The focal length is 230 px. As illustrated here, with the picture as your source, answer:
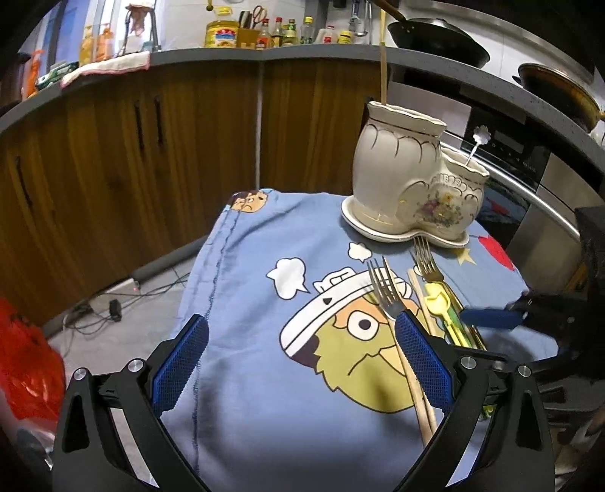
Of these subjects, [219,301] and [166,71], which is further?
[166,71]

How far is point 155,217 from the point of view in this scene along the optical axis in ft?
2.181

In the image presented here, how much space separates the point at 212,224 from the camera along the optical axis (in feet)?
2.881

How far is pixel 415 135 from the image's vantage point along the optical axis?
17.4cm

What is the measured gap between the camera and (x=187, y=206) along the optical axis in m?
0.745

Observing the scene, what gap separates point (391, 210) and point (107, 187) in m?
0.719

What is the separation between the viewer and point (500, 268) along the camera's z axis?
0.253m

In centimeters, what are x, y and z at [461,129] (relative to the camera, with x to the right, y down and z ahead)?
(32.3, -24.6, 34.7)

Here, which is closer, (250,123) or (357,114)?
(357,114)

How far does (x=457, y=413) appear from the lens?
42mm

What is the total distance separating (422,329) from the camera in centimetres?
9.0

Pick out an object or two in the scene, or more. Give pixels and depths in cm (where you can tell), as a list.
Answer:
- thin flower-topped pick [478,142]: 22.7 cm
- wooden chopstick [383,72]: 15.8 cm
- blue cartoon-print cloth [264,265]: 21.5 cm
- yellow jar [221,34]

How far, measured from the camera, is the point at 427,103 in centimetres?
37.0

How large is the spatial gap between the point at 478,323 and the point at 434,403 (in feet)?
0.425

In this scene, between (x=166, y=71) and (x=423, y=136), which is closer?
(x=423, y=136)

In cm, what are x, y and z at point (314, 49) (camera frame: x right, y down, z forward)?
(3.0, -53.1, 44.8)

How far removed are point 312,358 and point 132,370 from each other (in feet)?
0.401

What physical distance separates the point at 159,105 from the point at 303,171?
0.507 metres
